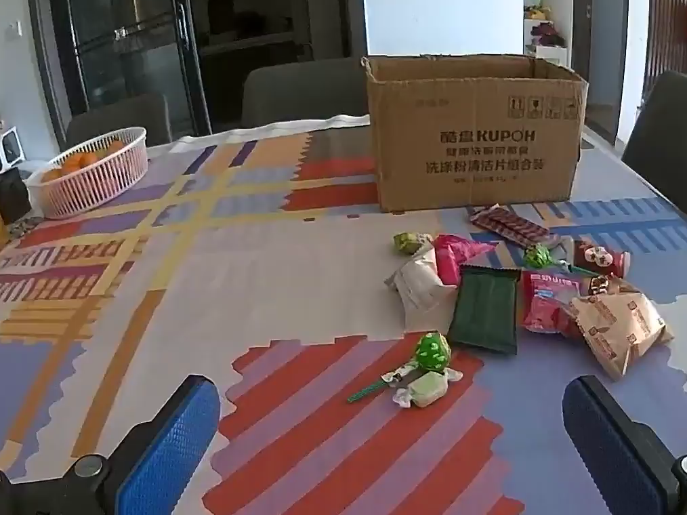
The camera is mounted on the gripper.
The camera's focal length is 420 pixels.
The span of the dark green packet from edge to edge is 5 cm.
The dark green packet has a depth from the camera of 30 cm.
